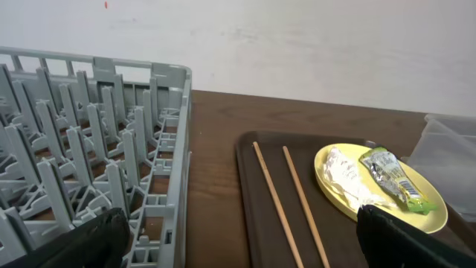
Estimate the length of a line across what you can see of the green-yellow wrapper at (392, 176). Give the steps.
Physical size ≈ 12.2 cm
Endpoints: (370, 150), (422, 213)
Apparent size = √((422 - 370)² + (213 - 150)²) = 82 px
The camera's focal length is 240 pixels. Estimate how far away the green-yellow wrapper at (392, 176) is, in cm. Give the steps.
Depth = focal length × physical size / apparent size = 240 × 12.2 / 82 = 35.7 cm
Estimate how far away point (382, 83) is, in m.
0.635
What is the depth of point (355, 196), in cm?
33.1
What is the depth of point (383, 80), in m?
0.630
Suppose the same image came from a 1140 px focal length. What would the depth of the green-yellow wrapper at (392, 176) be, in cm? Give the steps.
Depth = focal length × physical size / apparent size = 1140 × 12.2 / 82 = 169.6 cm
